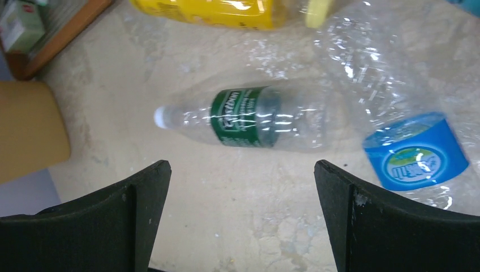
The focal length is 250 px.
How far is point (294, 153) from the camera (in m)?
0.285
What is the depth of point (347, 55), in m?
0.231
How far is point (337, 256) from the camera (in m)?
0.117
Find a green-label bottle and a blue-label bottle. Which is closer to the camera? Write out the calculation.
Green-label bottle: pixel (249, 116), depth ≈ 23.1 cm
Blue-label bottle: pixel (415, 158), depth ≈ 17.1 cm
Comparison: 17.1 < 23.1
Answer: blue-label bottle
